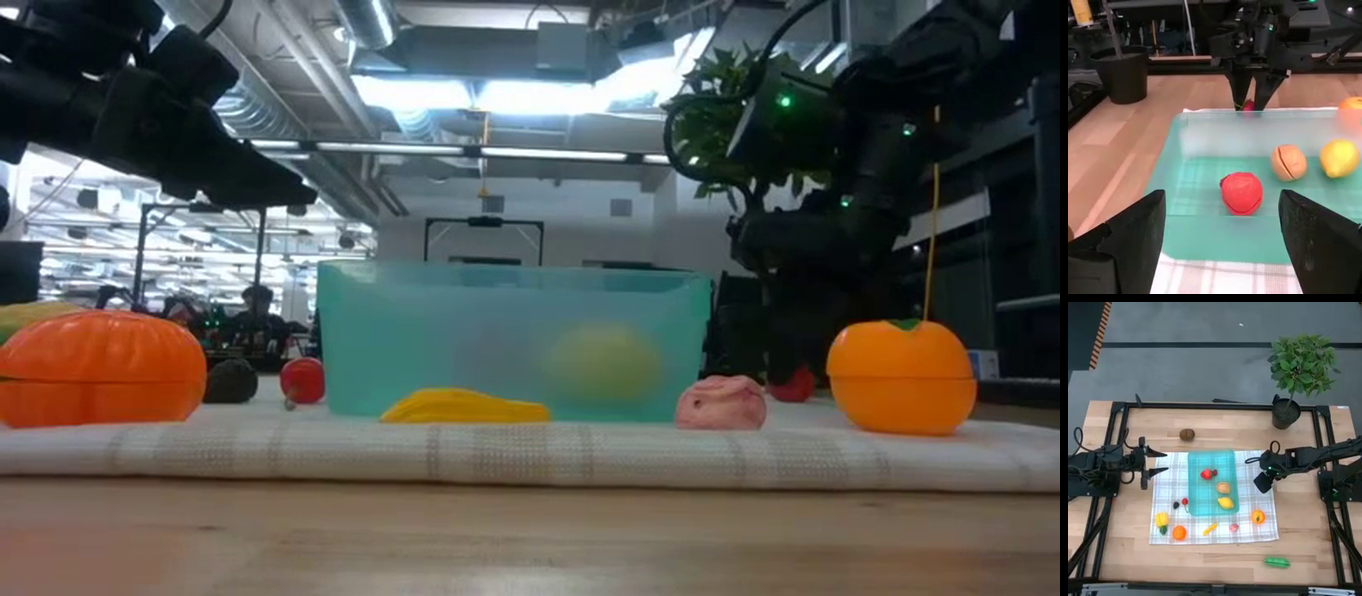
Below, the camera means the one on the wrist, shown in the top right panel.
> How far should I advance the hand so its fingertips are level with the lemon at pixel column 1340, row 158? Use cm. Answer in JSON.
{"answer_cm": 19.9}
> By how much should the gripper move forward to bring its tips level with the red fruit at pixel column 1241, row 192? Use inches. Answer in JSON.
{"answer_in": 5.8}
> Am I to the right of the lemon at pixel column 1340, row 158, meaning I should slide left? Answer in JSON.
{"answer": false}
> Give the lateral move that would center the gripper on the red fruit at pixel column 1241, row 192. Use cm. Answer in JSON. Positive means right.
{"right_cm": 3.1}
